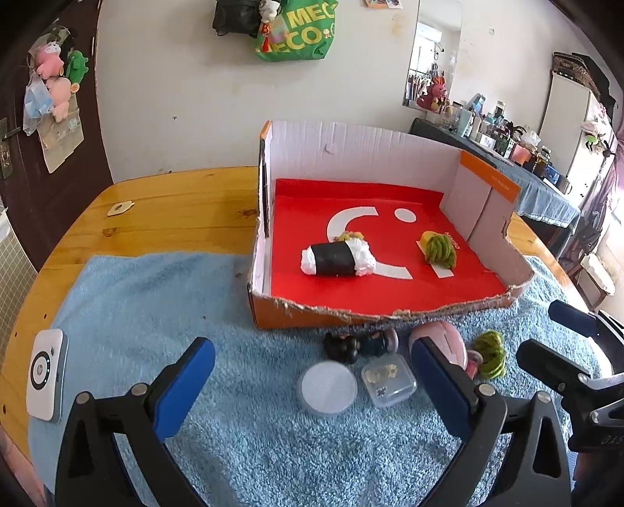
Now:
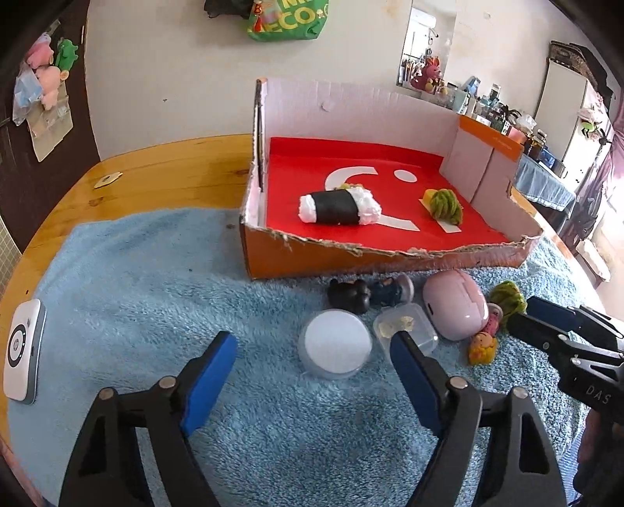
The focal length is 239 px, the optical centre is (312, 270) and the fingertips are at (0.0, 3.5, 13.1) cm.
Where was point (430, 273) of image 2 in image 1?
[417, 323]
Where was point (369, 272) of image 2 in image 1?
[360, 324]
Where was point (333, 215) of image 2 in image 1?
[331, 268]
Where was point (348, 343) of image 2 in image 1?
[337, 389]
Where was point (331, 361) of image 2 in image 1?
[322, 403]
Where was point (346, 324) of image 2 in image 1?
[336, 373]
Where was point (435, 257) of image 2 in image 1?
[417, 316]
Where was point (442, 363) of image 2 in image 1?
[416, 407]
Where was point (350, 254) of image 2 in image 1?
[340, 319]
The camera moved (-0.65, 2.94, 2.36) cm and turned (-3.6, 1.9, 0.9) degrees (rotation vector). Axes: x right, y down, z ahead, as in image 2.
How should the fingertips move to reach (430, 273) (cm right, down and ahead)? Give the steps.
Match in image 1: (417, 323)
Lens distortion: too large to triangulate
Depth ≈ 16.7 cm
Right of the camera ≈ 9.0 cm
Down from the camera ≈ 0.3 cm
Offset = (right, down, depth) − fingertips = (9.0, 0.3, 16.7) − (0.0, 3.5, 13.1) = (9.0, -3.2, 3.6) cm
Between the fingers? no
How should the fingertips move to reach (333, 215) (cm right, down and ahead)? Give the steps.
Match in image 1: (331, 268)
Lens distortion: small
Without the rotation = (331, 268) rotated by (3.6, -1.9, -0.9) degrees = (323, 253)
Shift in y = 253 − 215 = 38 px
Pixels from centre = 253 − 270 = -17 px
Depth = (focal length × move down − pixels from centre × move ahead) ÷ shift = (239 × 2.94 − (-17) × 2.36) ÷ 38 = (702.66 − (-40.12)) ÷ 38 = 742.78 ÷ 38 = 19.5 cm
Right of the camera = (x − centre x) × depth ÷ focal length = (333 − 312) × 19.5 ÷ 239 = 1.7 cm
Down from the camera = (y − centre y) × depth ÷ focal length = (215 − 270) × 19.5 ÷ 239 = -4.5 cm
Offset = (right, down, depth) − fingertips = (1.7, -4.5, 19.5) − (0.0, 3.5, 13.1) = (1.7, -8.0, 6.4) cm
Between the fingers? no
